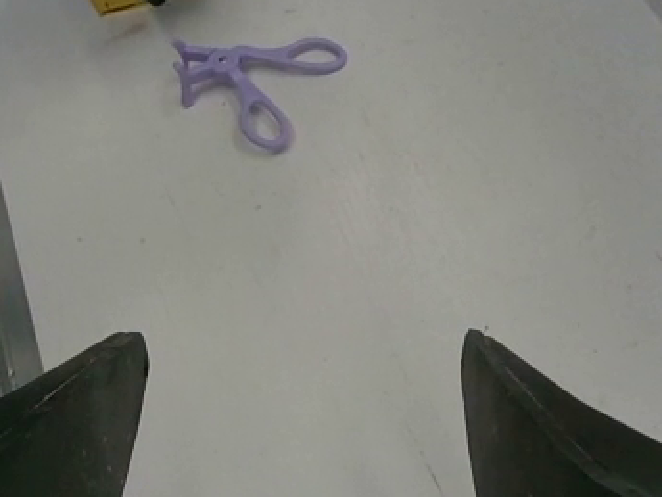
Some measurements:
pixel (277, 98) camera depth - 17.5 inches
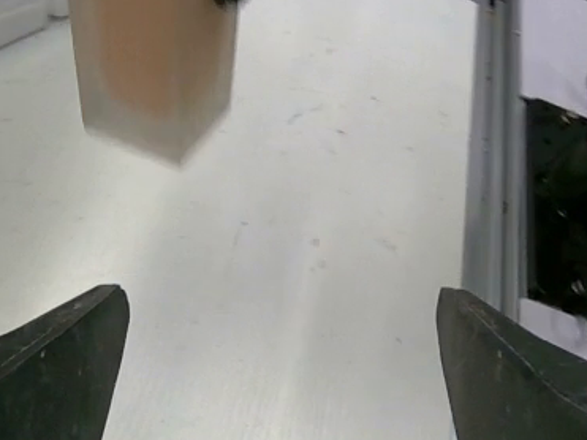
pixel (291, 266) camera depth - 15.5 inches
